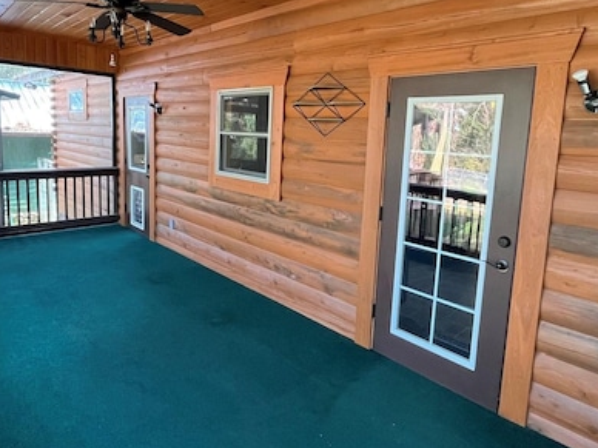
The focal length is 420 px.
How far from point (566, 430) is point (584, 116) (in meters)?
1.63

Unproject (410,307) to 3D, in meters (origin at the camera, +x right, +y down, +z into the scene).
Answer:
(0.77, 0.56, 3.05)

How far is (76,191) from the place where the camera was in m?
6.50

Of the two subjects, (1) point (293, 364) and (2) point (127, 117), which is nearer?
(1) point (293, 364)

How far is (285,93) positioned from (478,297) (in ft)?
7.31

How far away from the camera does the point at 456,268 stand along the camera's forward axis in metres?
2.73

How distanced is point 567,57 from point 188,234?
4186mm

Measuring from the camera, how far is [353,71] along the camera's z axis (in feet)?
10.1

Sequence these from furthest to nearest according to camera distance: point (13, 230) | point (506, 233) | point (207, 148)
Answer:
point (13, 230), point (207, 148), point (506, 233)

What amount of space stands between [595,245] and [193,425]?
7.44 ft

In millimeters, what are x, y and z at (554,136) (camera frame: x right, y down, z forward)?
(1301, -462, 2173)

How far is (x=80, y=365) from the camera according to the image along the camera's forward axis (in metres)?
2.85

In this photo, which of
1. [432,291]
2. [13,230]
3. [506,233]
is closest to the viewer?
[506,233]

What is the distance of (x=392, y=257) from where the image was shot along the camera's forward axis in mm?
3051

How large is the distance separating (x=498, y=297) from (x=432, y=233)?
1.77ft

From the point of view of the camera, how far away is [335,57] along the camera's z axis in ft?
10.5

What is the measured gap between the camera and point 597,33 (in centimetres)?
200

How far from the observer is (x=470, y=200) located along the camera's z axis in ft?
8.51

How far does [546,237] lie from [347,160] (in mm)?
1434

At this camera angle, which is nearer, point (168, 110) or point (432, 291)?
point (432, 291)

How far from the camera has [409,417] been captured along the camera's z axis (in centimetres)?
258

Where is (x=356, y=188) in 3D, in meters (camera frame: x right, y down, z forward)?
(0.43, -0.29, 3.20)
